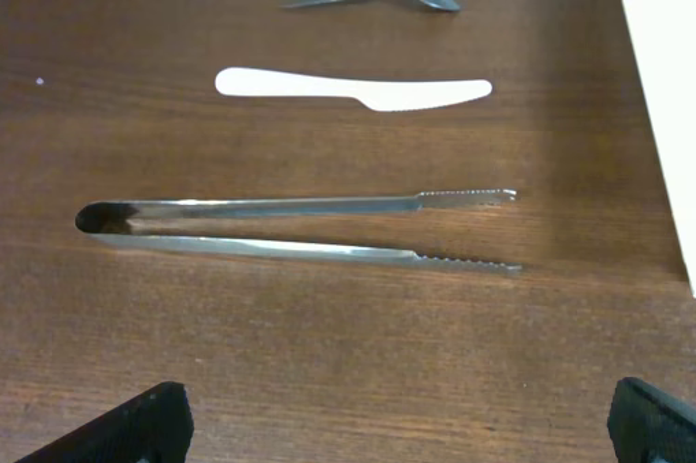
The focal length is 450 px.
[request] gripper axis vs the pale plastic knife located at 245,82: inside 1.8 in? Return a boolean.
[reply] False
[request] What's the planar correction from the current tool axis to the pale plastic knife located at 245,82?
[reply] Left by 4.1 in, then up by 1.6 in
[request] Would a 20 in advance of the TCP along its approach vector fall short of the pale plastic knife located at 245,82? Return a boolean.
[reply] False
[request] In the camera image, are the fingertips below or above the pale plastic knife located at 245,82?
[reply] Below
